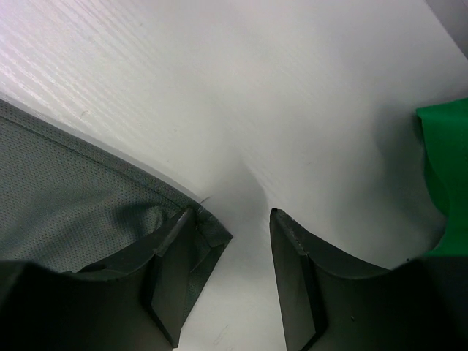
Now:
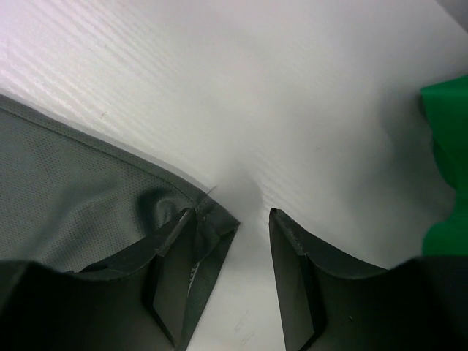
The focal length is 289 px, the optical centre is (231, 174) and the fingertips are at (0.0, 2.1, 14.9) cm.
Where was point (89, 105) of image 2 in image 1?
[68, 102]
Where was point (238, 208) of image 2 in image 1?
[232, 220]
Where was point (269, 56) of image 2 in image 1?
[267, 62]
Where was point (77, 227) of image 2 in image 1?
[52, 235]
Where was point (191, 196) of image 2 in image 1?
[183, 206]
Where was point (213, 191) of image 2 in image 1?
[206, 202]
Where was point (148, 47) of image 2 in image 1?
[138, 43]
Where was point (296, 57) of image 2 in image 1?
[295, 65]
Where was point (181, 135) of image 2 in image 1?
[172, 141]
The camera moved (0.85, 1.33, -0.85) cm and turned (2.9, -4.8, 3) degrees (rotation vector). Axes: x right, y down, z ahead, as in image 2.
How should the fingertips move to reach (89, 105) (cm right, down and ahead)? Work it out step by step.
Same point in image 1: (68, 102)
Lens distortion: small
Without the rotation = (68, 102) rotated by (-2.9, 4.8, -3) degrees = (97, 128)
Parallax in y = 128 − 105 = 23 px
Pixels from centre = 128 − 174 = -46 px
Depth = (focal length × move down − pixels from centre × move ahead) / parallax = (289 × 1.33 − (-46) × (-0.85)) / 23 = (384.37 − 39.1) / 23 = 345.27 / 23 = 15.0 cm
Right of the camera = (x − centre x) × depth / focal length = (89 − 231) × 15.0 / 289 = -7.4 cm
Down from the camera = (y − centre y) × depth / focal length = (105 − 174) × 15.0 / 289 = -3.6 cm
From the fingertips = (right, down, depth) − fingertips = (-7.4, -3.6, 15.0) − (0.0, 2.1, 14.9) = (-7.4, -5.7, 0.1) cm
Would the fingertips close on that exact spot? no
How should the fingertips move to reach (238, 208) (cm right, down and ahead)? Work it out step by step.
Same point in image 1: (232, 220)
Lens distortion: small
Without the rotation = (232, 220) rotated by (-2.9, 4.8, -3) degrees = (259, 235)
Parallax in y = 235 − 208 = 27 px
Pixels from centre = 235 − 174 = 61 px
Depth = (focal length × move down − pixels from centre × move ahead) / parallax = (289 × 1.33 − 61 × (-0.85)) / 27 = (384.37 − (-51.85)) / 27 = 436.22 / 27 = 16.2 cm
Right of the camera = (x − centre x) × depth / focal length = (238 − 231) × 16.2 / 289 = 0.4 cm
Down from the camera = (y − centre y) × depth / focal length = (208 − 174) × 16.2 / 289 = 1.9 cm
From the fingertips = (right, down, depth) − fingertips = (0.4, 1.9, 16.2) − (0.0, 2.1, 14.9) = (0.4, -0.2, 1.3) cm
Would the fingertips close on that exact spot? maybe
